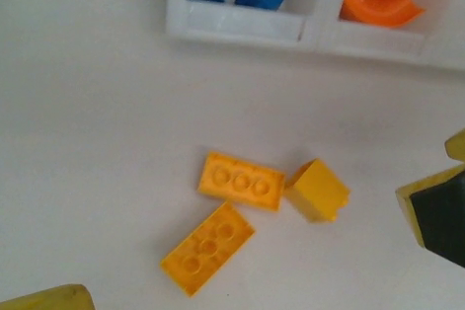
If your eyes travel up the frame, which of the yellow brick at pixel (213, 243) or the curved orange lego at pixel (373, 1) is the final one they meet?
the curved orange lego

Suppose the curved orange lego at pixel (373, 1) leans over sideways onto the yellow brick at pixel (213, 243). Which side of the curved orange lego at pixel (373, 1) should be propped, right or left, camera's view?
left

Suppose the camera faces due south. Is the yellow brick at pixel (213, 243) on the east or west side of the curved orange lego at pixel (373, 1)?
east

